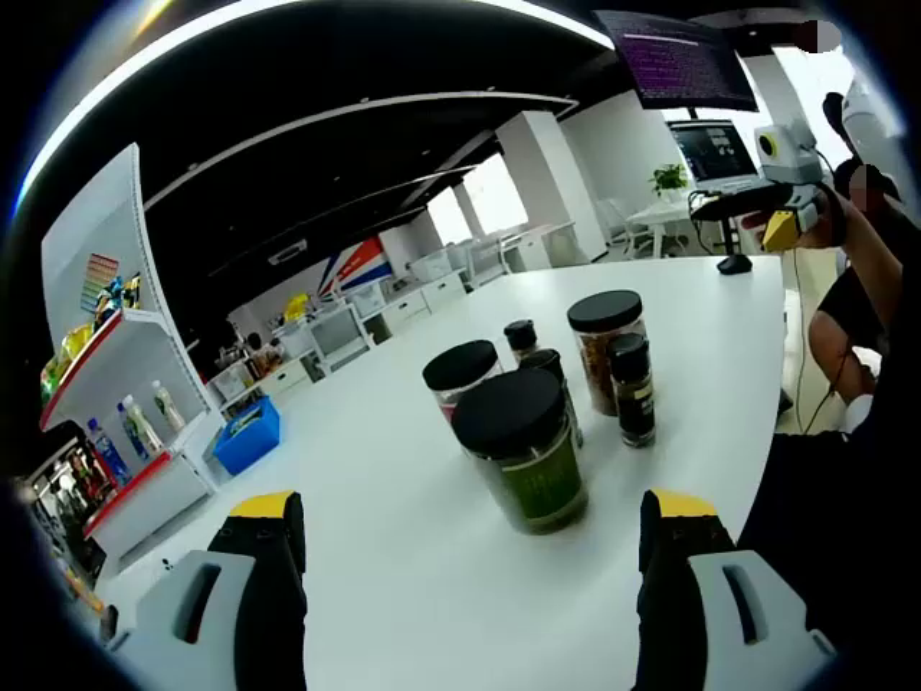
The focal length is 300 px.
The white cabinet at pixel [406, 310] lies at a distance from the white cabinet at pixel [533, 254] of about 155.2 cm.
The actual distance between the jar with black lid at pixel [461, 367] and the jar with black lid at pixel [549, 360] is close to 9.0 cm.
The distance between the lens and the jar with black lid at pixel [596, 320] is 27.7 cm.
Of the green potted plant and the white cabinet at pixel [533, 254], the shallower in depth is the green potted plant.
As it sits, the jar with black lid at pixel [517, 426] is 12.3 cm tall.
